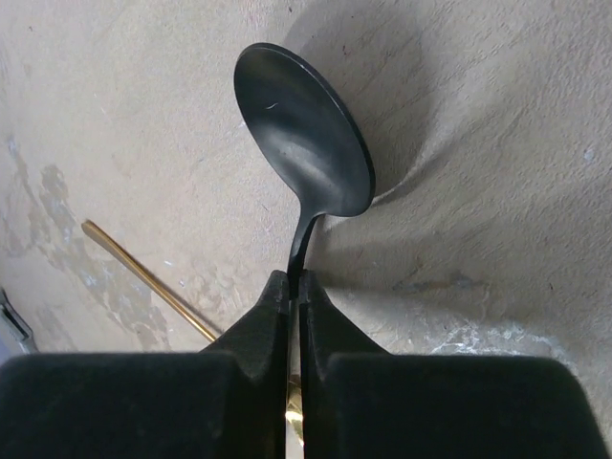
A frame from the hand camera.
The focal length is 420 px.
* **farther object (the point at 553,148 | the point at 54,163):** the point at 54,163
* **farther object (the point at 519,54 | the point at 444,308):** the point at 444,308
